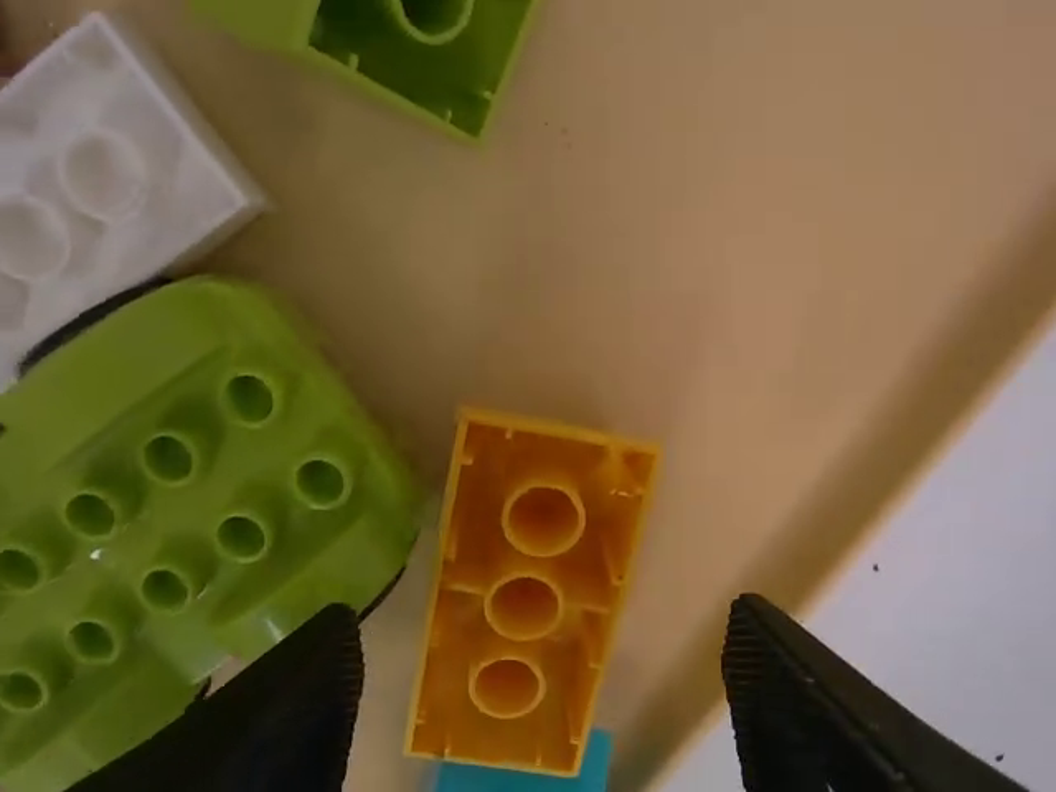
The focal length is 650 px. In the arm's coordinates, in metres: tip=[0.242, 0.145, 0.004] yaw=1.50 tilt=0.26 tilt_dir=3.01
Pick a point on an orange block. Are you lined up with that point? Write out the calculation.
Orange block: pixel (523, 603)
Spot straight below the gripper: (544, 594)
Gap right in the image ≈ -0.004 m
Gap up in the image ≈ -0.003 m
Image right, in the arm's axes = (cos(yaw), sin(yaw)) = (cos(1.50), sin(1.50)) = (0.071, 0.997)
Image up, in the arm's axes = (-sin(yaw), cos(yaw)) = (-0.997, 0.071)
Move = gap right * image right + gap up * image up = -0.004 * (0.071, 0.997) + (-0.003) * (-0.997, 0.071) = (0.003, -0.004) m
New position = tip + move = (0.242, 0.145) + (0.003, -0.004) = (0.245, 0.141) m
Length of the move = sqrt(0.003^2 + (-0.004)^2) = 0.005 m
Lined up (within 0.02 m)? 0.005 < 0.02, so yes
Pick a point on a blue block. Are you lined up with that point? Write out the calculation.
Blue block: pixel (596, 766)
Spot straight below the gripper: (544, 594)
Gap right in the image ≈ 0.010 m
Gap up in the image ≈ -0.042 m
Image right, in the arm's axes = (cos(yaw), sin(yaw)) = (cos(1.50), sin(1.50)) = (0.071, 0.997)
Image up, in the arm's axes = (-sin(yaw), cos(yaw)) = (-0.997, 0.071)
Move = gap right * image right + gap up * image up = 0.010 * (0.071, 0.997) + (-0.042) * (-0.997, 0.071) = (0.043, 0.007) m
New position = tip + move = (0.242, 0.145) + (0.043, 0.007) = (0.285, 0.152) m
Length of the move = sqrt(0.043^2 + 0.007^2) = 0.044 m
Lined up (within 0.02 m)? 0.044 >= 0.02, so no
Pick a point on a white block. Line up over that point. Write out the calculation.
White block: pixel (108, 182)
Spot straight below the gripper: (544, 594)
Gap right in the image ≈ -0.065 m
Gap up in the image ≈ 0.067 m
Image right, in the arm's axes = (cos(yaw), sin(yaw)) = (cos(1.50), sin(1.50)) = (0.071, 0.997)
Image up, in the arm's axes = (-sin(yaw), cos(yaw)) = (-0.997, 0.071)
Move = gap right * image right + gap up * image up = -0.065 * (0.071, 0.997) + 0.067 * (-0.997, 0.071) = (-0.071, -0.060) m
New position = tip + move = (0.242, 0.145) + (-0.071, -0.060) = (0.171, 0.085) m
Length of the move = sqrt((-0.071)^2 + (-0.060)^2) = 0.093 m
Lined up before moving (within 0.02 m)? 0.093 >= 0.02, so no
